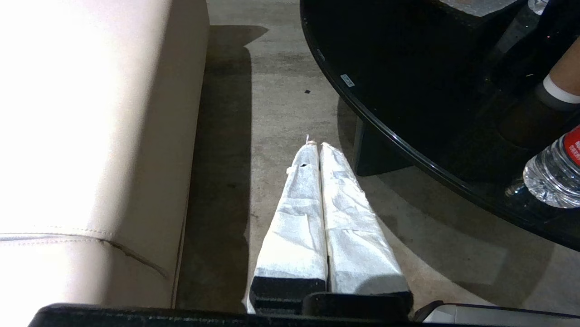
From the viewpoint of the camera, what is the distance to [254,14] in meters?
1.23

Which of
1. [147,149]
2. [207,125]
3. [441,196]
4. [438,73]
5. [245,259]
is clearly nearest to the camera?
[147,149]

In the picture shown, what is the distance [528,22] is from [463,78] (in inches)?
8.50

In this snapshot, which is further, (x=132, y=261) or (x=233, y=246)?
(x=233, y=246)

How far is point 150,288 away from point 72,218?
0.488 ft

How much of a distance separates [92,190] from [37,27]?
314mm

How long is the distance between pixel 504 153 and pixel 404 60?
19.2cm

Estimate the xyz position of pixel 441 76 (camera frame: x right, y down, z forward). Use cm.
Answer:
(22.3, -12.9, 43.5)

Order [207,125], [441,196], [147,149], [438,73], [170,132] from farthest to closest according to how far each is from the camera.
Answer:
1. [207,125]
2. [441,196]
3. [170,132]
4. [438,73]
5. [147,149]

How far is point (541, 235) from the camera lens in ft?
1.03

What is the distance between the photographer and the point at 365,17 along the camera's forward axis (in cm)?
51.0

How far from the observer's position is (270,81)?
3.347 feet

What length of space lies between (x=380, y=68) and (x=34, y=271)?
1.564 feet

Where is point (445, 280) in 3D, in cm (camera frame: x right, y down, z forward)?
(36.5, 27.5, 68.4)

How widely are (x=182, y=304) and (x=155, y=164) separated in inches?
14.89

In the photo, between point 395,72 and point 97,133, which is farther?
point 395,72

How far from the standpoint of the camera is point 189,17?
0.65 metres

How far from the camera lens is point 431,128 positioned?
0.38m

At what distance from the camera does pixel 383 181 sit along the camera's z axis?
822 mm

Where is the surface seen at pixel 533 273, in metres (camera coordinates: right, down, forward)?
(0.585, 0.264, 0.698)

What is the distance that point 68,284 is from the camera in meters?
0.28

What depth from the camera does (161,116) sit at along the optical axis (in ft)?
1.49

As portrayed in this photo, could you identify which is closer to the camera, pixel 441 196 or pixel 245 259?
pixel 245 259
